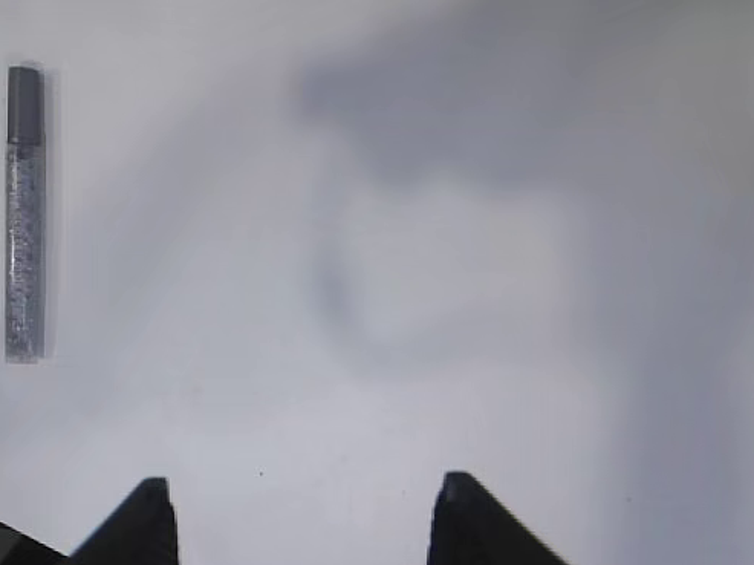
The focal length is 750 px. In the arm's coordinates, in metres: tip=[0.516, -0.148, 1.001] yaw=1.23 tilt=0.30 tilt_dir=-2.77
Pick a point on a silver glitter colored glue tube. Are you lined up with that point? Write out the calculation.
Silver glitter colored glue tube: at (25, 91)
Going straight down, the gripper lands at: (385, 300)
Gap right in the image ~ -0.160 m
Gap up in the image ~ 0.089 m
Image right, in the arm's axes = (cos(yaw), sin(yaw)) = (cos(1.23), sin(1.23)) = (0.334, 0.942)
Image up, in the arm's axes = (-sin(yaw), cos(yaw)) = (-0.942, 0.334)
Move = gap right * image right + gap up * image up = -0.160 * (0.334, 0.942) + 0.089 * (-0.942, 0.334) = (-0.137, -0.121) m
New position = tip + move = (0.516, -0.148) + (-0.137, -0.121) = (0.379, -0.269) m
Distance to move = sqrt((-0.137)**2 + (-0.121)**2) = 0.183 m
Lined up (within 0.02 m)? 0.183 >= 0.02, so no
